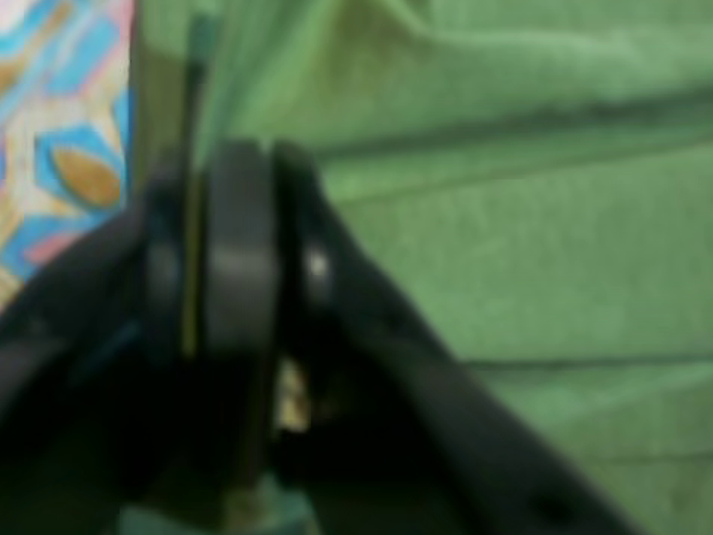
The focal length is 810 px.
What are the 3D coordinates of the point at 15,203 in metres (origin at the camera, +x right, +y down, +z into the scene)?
(-0.074, -0.014, 0.167)

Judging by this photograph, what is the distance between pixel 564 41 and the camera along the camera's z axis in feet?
0.596

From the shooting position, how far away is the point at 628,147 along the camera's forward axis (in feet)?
0.606

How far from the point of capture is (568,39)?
0.182 m

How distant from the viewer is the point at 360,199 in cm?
17.7

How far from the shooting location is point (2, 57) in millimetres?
168

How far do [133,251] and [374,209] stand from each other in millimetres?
90

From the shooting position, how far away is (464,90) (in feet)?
0.574

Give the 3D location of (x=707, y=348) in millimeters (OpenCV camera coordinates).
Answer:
(73, 17, 186)

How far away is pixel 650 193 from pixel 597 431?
5.2 cm

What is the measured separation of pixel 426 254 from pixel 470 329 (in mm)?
18

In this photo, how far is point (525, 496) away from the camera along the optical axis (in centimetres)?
6.7

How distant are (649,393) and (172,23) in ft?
0.426

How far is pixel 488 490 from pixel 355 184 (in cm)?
11.5

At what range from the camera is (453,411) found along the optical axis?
0.248 ft

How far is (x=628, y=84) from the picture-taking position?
0.184m

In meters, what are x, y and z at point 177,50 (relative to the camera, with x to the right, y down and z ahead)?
(-0.039, -0.047, 0.170)
